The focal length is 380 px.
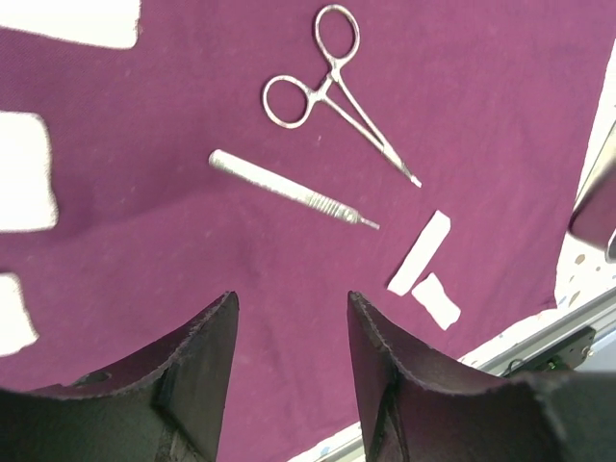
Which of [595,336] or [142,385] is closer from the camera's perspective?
[142,385]

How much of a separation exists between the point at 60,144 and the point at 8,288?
0.241ft

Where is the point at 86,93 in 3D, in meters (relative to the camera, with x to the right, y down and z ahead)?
(-0.095, -0.058, 0.154)

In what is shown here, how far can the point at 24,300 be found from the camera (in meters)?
0.18

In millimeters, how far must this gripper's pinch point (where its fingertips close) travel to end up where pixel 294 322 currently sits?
122

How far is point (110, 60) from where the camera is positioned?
15.3 cm

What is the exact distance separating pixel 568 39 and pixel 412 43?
0.451 ft

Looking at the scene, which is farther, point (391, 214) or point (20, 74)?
point (391, 214)

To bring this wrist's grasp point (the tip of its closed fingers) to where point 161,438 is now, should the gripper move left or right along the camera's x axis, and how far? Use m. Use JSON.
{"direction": "left", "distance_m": 0.020}

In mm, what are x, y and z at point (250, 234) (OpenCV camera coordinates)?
(-37, 0, 218)

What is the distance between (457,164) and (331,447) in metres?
0.29

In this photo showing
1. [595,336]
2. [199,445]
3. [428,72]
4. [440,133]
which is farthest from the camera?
[595,336]

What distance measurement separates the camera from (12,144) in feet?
0.49

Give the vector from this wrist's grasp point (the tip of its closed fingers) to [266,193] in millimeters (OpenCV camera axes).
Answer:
(-19, -47, 63)

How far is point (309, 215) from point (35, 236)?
139 mm

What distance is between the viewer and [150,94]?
165 millimetres

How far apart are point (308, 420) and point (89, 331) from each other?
197 mm

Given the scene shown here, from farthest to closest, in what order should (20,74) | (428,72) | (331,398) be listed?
(331,398) → (428,72) → (20,74)

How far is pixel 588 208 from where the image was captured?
36.1cm

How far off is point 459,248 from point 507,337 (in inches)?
7.37

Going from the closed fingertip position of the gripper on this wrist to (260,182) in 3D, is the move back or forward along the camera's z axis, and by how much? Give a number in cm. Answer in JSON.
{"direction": "forward", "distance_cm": 5.8}

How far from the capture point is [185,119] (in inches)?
6.91

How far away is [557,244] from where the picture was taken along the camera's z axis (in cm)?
37.9

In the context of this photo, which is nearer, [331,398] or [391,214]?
[391,214]

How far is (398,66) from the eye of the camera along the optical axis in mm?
213

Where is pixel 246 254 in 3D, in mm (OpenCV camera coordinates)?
(-40, 12, 222)

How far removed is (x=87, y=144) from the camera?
162mm
